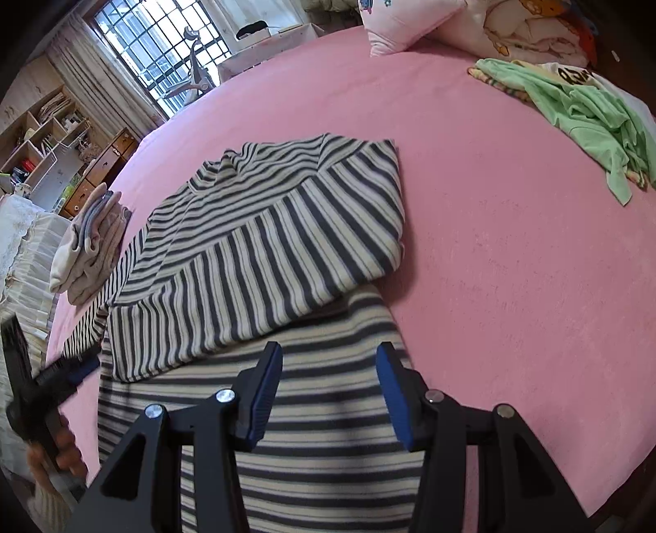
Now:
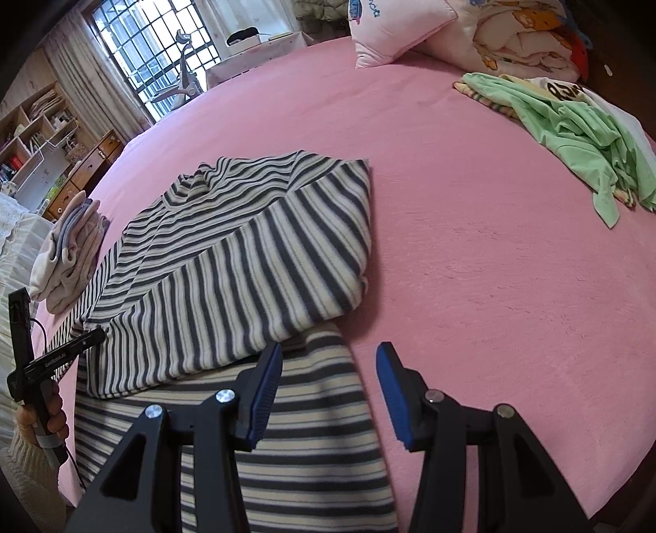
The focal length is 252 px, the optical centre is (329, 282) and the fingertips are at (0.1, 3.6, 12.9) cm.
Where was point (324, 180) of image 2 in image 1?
[354, 158]
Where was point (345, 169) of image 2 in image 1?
[374, 148]
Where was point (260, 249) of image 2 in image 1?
[298, 221]
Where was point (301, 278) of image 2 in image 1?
[343, 245]
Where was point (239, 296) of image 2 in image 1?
[278, 267]
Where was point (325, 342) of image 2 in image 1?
[367, 303]
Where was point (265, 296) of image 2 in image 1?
[306, 264]
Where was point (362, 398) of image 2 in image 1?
[403, 356]
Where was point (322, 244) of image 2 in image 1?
[361, 213]
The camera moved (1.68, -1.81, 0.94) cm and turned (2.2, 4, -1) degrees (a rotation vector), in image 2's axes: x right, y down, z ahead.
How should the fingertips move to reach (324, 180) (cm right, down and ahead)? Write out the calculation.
Same point in image 1: (354, 158)
Lens distortion: too large to triangulate
Depth by eye ~ 24.9 cm
Right of the camera ~ -0.5 cm
Down from the camera ~ -10.7 cm
Offset = (right, down, depth) - fingertips = (-0.5, -10.7, 24.9) - (0.1, 3.6, 12.9) = (-0.6, -14.3, 12.0) cm
Between the fingers? no
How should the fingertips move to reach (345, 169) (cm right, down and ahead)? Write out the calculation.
Same point in image 1: (374, 148)
Lens distortion: too large to triangulate
Depth by eye ~ 24.7 cm
Right of the camera ~ 1.7 cm
Down from the camera ~ -11.9 cm
Offset = (right, down, depth) - fingertips = (1.7, -11.9, 24.7) - (0.1, 3.6, 12.9) = (1.6, -15.5, 11.8) cm
Between the fingers? no
